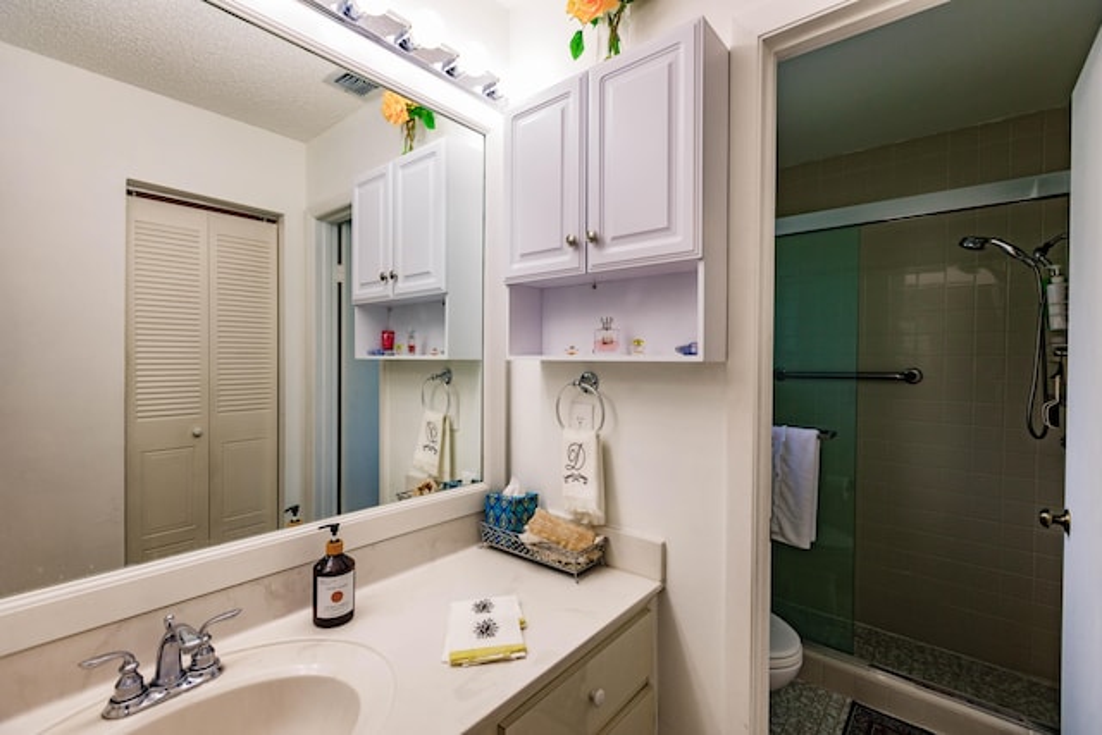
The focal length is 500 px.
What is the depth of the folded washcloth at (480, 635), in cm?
97.2
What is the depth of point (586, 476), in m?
1.358
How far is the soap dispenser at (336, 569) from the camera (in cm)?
102.4
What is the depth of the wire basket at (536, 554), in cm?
131.1
